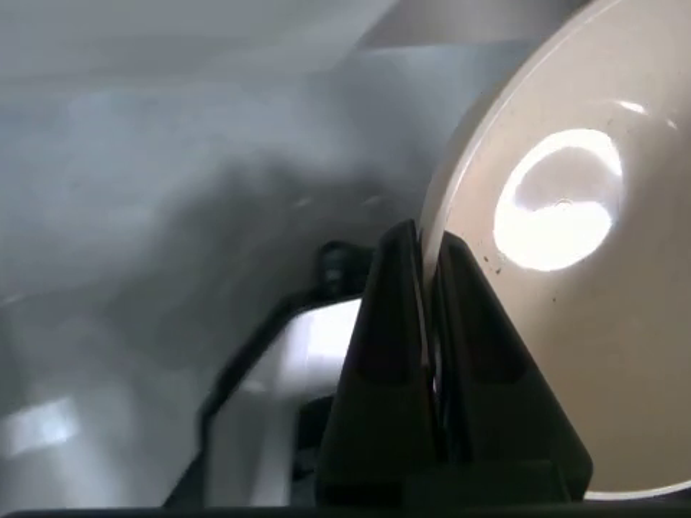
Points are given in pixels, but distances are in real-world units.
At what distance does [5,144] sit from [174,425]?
16.60 inches

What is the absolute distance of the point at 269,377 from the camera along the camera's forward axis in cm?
46.6

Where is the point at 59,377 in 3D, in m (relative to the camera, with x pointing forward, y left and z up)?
(0.653, 0.379, -0.159)

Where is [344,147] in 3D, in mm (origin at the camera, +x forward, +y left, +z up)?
(665, 0, 157)

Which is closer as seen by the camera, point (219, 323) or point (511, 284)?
point (511, 284)

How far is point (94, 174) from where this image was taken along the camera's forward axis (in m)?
0.603

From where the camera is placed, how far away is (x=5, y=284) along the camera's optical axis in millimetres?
611

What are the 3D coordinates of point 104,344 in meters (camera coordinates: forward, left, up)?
(0.654, 0.322, -0.115)

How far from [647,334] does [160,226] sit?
594mm

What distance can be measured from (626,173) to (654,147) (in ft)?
0.039

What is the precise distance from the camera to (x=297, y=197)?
665 millimetres

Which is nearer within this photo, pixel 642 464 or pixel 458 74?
pixel 642 464

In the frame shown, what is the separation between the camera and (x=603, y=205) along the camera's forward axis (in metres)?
0.162

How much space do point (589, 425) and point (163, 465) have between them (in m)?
0.713

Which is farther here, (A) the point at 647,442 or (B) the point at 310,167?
(B) the point at 310,167

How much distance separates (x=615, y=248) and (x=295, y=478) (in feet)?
1.418

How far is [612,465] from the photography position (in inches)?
5.37

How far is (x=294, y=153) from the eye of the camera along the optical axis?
25.61 inches

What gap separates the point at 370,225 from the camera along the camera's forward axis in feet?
2.289

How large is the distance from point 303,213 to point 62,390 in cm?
40.1

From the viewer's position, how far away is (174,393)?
27.19 inches
